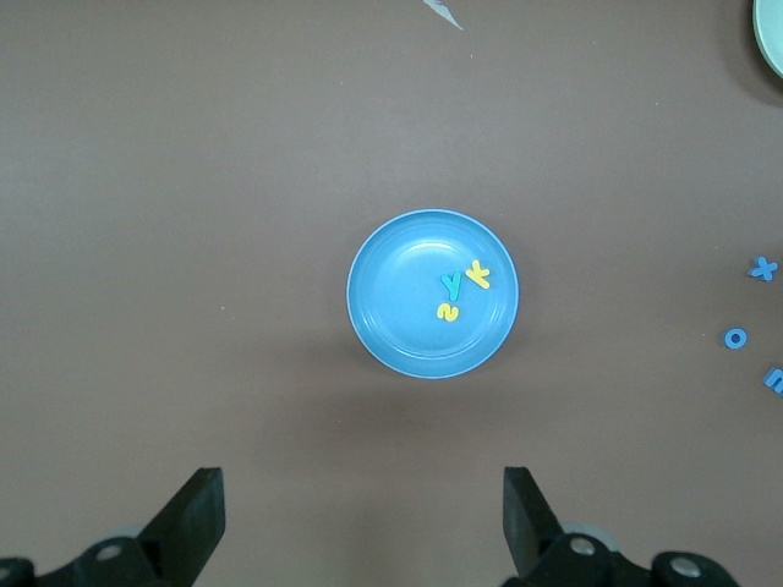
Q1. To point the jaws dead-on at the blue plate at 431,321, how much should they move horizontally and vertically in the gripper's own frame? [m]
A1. Right 0.052 metres, up 0.000 metres.

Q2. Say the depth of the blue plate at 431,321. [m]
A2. ~0.568 metres.

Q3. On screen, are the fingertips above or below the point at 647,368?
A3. Below.

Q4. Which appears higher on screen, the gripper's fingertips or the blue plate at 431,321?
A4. The blue plate at 431,321.

